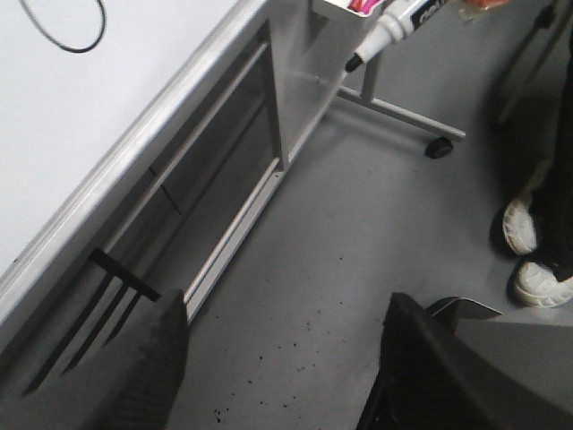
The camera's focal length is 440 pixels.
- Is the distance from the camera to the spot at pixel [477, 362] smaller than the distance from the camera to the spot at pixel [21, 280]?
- Yes.
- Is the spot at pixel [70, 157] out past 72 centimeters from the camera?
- No.
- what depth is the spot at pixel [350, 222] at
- Approximately 115.2 centimeters.
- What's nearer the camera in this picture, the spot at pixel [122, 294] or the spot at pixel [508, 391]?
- The spot at pixel [508, 391].
